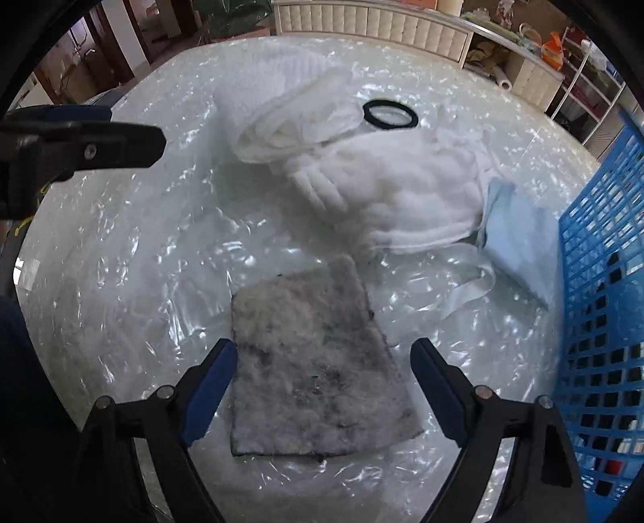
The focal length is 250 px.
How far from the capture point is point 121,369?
0.338 feet

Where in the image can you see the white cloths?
(403, 193)

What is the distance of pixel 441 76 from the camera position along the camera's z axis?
0.20 meters

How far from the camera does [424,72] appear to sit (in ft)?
0.66

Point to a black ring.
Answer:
[389, 115]

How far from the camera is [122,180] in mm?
149

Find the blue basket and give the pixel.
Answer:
(604,322)
